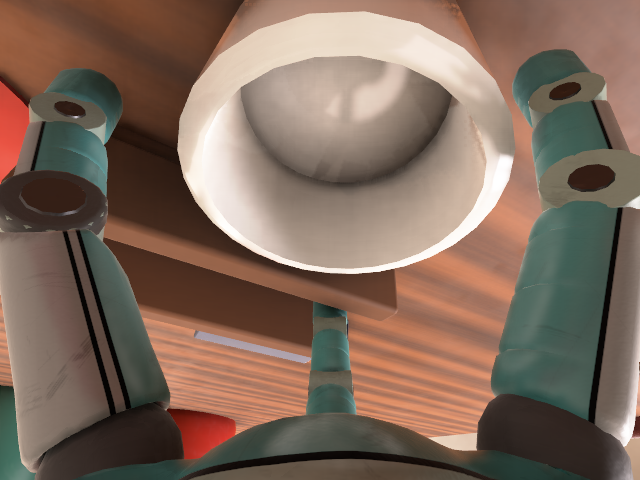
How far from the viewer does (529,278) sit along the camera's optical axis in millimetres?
60

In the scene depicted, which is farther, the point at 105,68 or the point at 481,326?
the point at 481,326

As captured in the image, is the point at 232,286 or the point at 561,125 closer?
the point at 561,125

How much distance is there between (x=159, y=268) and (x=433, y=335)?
0.25 meters

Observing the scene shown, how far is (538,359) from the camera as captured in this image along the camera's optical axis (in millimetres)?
50

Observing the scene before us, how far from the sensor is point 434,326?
0.30 meters

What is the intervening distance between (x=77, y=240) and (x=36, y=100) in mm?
48

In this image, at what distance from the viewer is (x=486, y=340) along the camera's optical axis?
32.0 cm

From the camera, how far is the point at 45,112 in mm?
81

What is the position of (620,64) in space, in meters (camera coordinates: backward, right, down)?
(-0.116, 0.106, -0.062)

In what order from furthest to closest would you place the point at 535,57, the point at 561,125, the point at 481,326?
the point at 481,326
the point at 535,57
the point at 561,125

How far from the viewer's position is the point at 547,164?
76 millimetres

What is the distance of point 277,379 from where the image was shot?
1.623ft

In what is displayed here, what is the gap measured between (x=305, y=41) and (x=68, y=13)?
108mm

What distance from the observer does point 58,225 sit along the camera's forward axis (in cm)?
6.2

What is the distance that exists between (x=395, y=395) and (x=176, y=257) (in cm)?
48.5

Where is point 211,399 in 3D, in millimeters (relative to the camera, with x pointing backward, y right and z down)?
(-655, -216, 317)

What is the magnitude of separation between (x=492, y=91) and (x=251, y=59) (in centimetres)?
5.2

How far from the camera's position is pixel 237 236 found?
117 millimetres

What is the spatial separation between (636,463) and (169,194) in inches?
165.53

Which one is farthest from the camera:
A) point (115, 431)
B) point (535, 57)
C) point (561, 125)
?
point (535, 57)

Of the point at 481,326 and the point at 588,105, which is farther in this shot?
the point at 481,326

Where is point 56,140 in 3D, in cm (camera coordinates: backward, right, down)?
(-7.6, -6.1, -2.3)
